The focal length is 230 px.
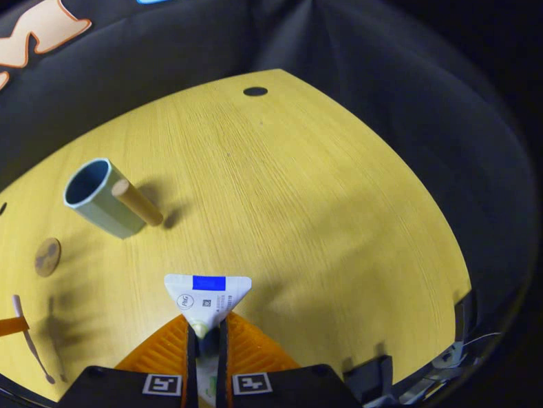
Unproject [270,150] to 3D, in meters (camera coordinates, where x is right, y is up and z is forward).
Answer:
(0.001, 0.093, 0.333)

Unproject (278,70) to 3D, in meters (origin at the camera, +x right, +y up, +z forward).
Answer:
(0.055, 0.447, 0.549)

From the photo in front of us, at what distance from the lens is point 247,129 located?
14.51 inches

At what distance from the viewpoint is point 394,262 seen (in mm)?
231

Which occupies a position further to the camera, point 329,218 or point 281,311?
point 329,218

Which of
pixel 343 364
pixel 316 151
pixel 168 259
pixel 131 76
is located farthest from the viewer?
pixel 131 76

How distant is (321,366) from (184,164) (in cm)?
34.2

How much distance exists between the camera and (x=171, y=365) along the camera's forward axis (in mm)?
65

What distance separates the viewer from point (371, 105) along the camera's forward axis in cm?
59.8

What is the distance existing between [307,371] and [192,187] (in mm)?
288

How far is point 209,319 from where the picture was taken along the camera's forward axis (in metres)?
0.104

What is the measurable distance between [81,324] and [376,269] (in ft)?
1.303

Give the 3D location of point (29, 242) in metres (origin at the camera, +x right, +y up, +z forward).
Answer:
(-0.487, -0.078, 0.237)

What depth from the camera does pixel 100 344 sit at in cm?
16.3

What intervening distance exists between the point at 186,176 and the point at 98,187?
136 mm

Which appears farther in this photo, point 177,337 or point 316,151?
point 316,151

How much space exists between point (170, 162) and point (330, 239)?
10.95 inches

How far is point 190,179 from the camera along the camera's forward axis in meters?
0.308

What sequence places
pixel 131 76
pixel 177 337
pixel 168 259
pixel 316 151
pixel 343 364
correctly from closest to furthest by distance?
pixel 177 337, pixel 343 364, pixel 168 259, pixel 316 151, pixel 131 76

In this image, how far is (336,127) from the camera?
36.3 cm

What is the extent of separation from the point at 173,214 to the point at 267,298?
0.174 m

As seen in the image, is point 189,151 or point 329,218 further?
point 189,151

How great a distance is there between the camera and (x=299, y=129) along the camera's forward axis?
359mm
